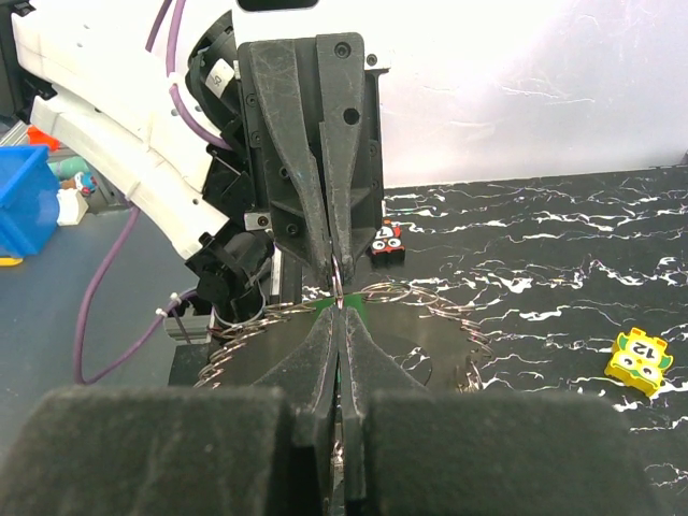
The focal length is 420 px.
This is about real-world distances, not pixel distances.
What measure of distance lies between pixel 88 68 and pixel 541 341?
1.734 feet

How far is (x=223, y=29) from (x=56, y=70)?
167 millimetres

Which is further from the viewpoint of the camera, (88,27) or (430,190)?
(430,190)

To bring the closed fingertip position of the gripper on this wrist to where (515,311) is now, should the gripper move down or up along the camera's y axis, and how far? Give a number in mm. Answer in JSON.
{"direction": "down", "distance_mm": 42}

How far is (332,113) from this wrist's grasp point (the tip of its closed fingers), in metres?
0.096

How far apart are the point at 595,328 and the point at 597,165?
1.360 feet

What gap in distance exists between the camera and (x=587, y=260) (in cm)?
58.8

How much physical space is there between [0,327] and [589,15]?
92.7 cm

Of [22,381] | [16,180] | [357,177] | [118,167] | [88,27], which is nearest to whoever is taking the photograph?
[357,177]

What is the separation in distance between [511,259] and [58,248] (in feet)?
2.275

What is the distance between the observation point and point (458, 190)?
713 mm

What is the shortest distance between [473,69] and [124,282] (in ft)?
2.003

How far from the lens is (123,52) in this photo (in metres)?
0.328

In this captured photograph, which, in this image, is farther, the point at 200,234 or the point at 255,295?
the point at 255,295

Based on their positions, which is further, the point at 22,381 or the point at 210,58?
the point at 22,381

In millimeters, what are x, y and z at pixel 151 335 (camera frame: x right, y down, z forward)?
(-247, 94, 535)

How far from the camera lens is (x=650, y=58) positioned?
2.128ft

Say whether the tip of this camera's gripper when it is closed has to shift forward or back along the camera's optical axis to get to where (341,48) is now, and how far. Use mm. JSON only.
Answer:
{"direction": "forward", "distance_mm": 48}

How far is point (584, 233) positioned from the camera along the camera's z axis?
24.68 inches

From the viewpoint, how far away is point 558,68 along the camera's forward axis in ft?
2.134

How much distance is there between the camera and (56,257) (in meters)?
0.648

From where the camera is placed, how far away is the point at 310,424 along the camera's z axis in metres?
0.043

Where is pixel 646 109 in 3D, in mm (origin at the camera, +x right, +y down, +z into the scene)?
(514, -260, 708)

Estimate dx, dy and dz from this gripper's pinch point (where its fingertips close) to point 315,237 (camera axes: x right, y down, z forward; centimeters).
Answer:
(-1.0, -3.0, 1.5)

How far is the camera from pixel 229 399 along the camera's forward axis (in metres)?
0.033

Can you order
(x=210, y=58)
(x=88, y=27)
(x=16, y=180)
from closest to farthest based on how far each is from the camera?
(x=210, y=58), (x=88, y=27), (x=16, y=180)

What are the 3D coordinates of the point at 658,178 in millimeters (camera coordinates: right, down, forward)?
(536, -142, 711)
